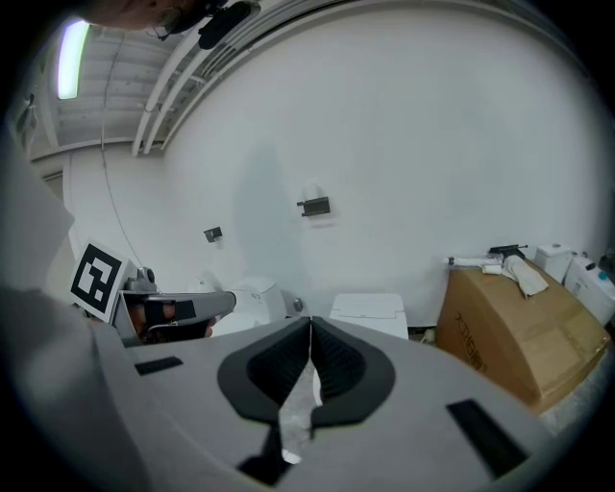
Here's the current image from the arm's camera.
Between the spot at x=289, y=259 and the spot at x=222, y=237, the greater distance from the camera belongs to the spot at x=222, y=237.
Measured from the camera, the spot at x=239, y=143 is 95.8 centimetres away.
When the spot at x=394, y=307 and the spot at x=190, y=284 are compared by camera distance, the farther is the spot at x=190, y=284.
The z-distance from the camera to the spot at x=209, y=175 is 119.5 centimetres.
